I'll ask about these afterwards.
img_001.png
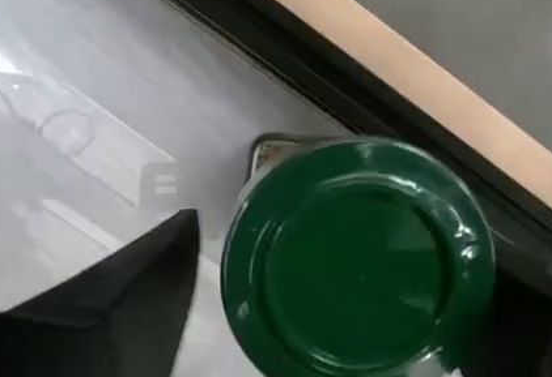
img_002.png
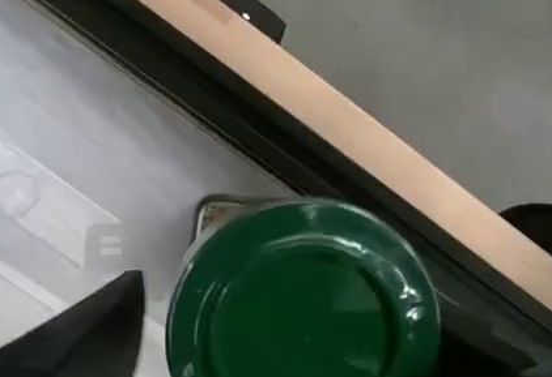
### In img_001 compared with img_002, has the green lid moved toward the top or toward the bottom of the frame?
Toward the top

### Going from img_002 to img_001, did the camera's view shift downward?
Yes

